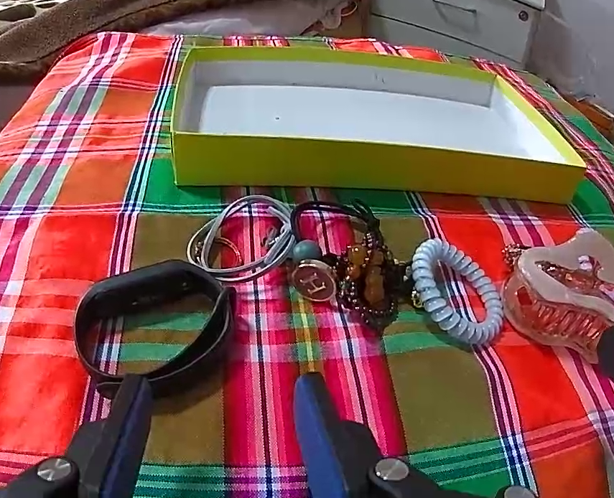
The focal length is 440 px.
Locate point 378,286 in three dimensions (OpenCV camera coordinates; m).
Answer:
(0.030, 0.016, 0.184)

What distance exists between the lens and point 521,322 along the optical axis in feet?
0.64

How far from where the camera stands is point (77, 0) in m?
0.47

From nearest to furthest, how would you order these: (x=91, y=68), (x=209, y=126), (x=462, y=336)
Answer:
(x=462, y=336) < (x=209, y=126) < (x=91, y=68)

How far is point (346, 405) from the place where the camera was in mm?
158

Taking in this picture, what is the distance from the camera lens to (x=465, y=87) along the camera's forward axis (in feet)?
1.22

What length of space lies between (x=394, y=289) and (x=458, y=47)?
2.994 ft

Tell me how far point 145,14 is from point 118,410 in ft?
1.91

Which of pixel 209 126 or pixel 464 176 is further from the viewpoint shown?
pixel 209 126

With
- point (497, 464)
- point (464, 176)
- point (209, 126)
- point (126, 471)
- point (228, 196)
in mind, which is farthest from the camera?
point (209, 126)

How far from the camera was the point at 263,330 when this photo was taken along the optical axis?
0.18 meters

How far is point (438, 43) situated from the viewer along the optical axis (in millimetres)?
917

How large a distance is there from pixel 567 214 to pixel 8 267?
35.1 centimetres

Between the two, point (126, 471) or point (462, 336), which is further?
point (462, 336)

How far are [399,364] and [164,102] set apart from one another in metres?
0.25

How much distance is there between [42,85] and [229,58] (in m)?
0.18

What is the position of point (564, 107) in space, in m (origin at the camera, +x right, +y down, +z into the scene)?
(0.309, -0.163, 0.436)

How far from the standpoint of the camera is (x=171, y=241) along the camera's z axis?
8.02 inches

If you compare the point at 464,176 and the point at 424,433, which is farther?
the point at 464,176

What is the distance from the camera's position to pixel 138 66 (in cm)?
34.2

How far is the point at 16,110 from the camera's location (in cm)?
40.8

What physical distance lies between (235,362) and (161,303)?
42mm

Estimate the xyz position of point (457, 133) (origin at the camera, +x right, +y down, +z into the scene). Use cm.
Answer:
(12.1, -9.0, 32.8)
